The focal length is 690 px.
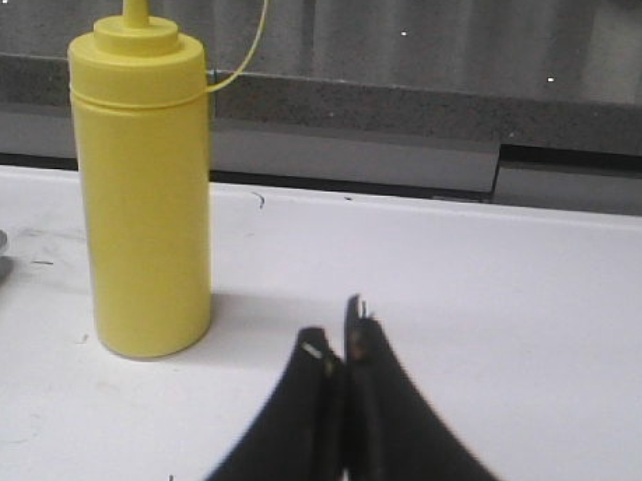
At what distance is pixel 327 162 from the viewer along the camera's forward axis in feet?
1.833

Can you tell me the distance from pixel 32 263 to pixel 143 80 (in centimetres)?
20.3

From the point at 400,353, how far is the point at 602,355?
11.7 centimetres

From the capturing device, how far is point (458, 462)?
7.5cm

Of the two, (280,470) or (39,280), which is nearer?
(280,470)

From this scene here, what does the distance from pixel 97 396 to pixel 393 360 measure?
28.6 centimetres

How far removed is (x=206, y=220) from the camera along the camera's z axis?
0.361 metres

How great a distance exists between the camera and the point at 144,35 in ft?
0.984

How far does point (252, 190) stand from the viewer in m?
0.555

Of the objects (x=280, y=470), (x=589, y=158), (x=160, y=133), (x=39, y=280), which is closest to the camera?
(x=280, y=470)

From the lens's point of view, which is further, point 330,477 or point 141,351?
point 141,351

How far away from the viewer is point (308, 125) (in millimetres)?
527

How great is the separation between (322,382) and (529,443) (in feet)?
0.921

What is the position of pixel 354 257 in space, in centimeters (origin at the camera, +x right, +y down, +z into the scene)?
(2.3, 1.2, 47.6)

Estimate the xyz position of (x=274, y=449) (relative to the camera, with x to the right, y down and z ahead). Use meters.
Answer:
(-0.005, 0.023, 0.078)

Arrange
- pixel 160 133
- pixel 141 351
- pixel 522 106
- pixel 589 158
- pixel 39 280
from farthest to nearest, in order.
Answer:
pixel 589 158 → pixel 522 106 → pixel 39 280 → pixel 141 351 → pixel 160 133

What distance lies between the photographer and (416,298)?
0.441 m

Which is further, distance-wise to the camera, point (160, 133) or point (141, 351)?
point (141, 351)

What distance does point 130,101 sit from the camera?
30.0 centimetres

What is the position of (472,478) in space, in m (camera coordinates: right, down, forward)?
(0.015, 0.024, 0.072)

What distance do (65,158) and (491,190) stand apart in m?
0.352

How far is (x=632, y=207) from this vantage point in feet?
1.828

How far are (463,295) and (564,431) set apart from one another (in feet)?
0.380
